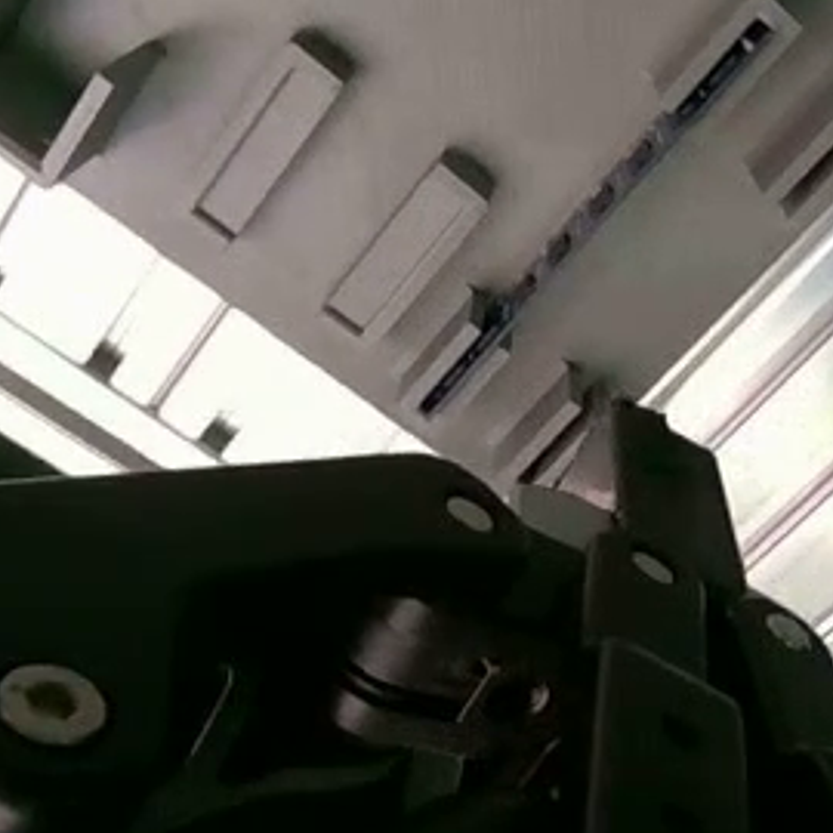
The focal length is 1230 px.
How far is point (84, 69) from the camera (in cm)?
31.8
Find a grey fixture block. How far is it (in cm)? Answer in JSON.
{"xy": [297, 91], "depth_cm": 31.0}
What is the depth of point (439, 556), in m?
0.110
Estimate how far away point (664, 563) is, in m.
0.125
